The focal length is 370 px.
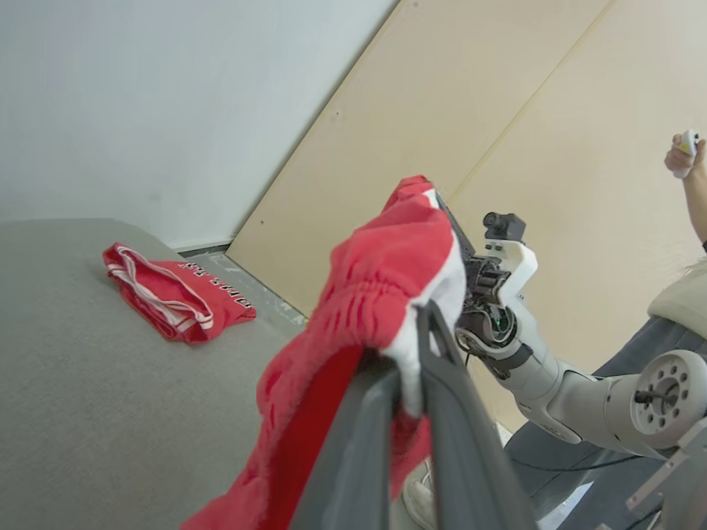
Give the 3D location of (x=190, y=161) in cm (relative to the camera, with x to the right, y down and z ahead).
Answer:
(-38.9, -24.9, 90.8)

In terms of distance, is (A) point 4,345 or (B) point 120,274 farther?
(B) point 120,274

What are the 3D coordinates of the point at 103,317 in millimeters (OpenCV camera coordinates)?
(-312, 65, 489)

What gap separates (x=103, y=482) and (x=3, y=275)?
0.938 feet

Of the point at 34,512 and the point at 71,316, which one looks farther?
the point at 71,316

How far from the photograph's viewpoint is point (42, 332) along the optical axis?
0.413m

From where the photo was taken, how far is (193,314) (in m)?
0.553

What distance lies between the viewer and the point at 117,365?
17.23 inches

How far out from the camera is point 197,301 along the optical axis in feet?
1.884

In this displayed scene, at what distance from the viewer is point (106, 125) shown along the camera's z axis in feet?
2.191

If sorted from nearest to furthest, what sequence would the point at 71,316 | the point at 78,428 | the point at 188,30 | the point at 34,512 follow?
1. the point at 34,512
2. the point at 78,428
3. the point at 71,316
4. the point at 188,30

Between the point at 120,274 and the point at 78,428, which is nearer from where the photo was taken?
the point at 78,428

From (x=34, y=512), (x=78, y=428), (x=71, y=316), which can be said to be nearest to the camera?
(x=34, y=512)

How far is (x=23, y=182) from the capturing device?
61.5cm

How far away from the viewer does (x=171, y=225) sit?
102.4 cm

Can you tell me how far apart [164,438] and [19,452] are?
0.394 feet

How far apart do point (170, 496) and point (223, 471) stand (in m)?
0.067

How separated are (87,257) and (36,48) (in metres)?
0.289

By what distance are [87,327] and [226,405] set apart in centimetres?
18.7

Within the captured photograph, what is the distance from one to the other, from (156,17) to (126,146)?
0.247m

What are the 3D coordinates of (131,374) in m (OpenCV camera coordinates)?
(-0.250, 0.124, 0.440)

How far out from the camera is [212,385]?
20.22 inches

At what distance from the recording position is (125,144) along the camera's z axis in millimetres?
727
